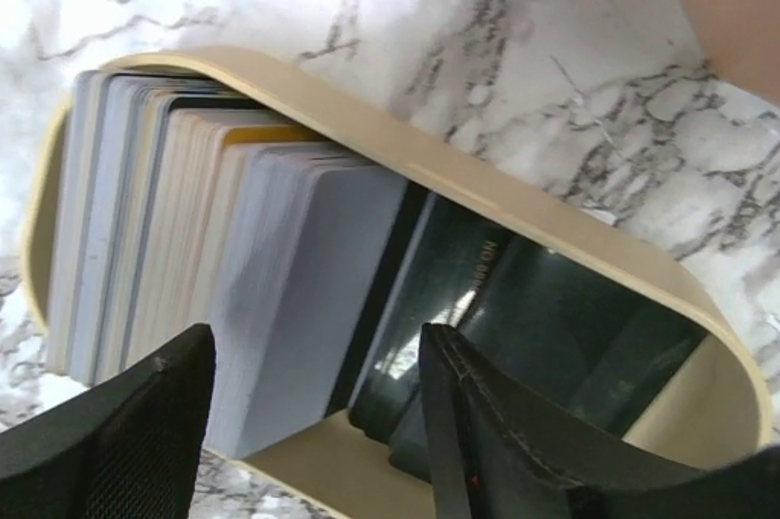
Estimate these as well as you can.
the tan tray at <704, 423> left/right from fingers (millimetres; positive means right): 101
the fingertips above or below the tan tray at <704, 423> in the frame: above
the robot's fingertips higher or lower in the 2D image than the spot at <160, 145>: lower
